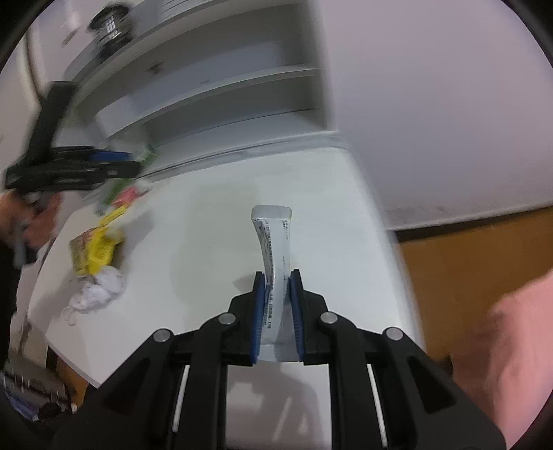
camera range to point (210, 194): 303 mm
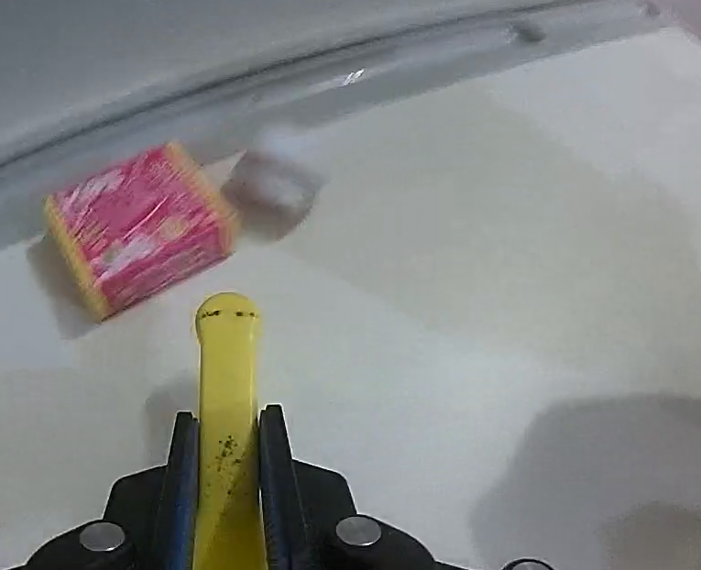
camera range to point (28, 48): 234 mm
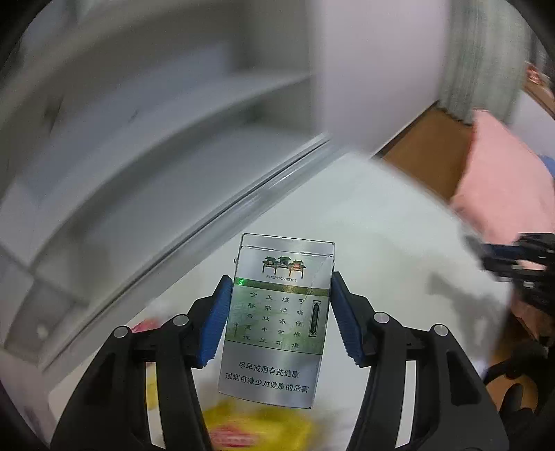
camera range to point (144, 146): 183 mm
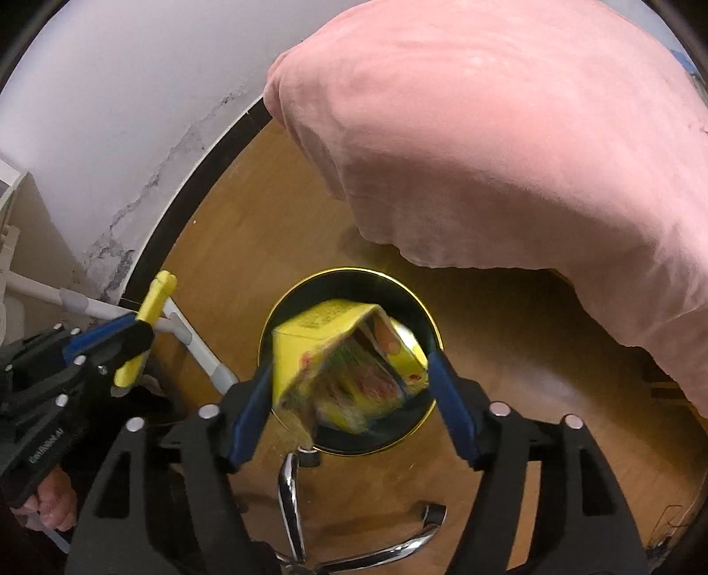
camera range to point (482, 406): 78 mm
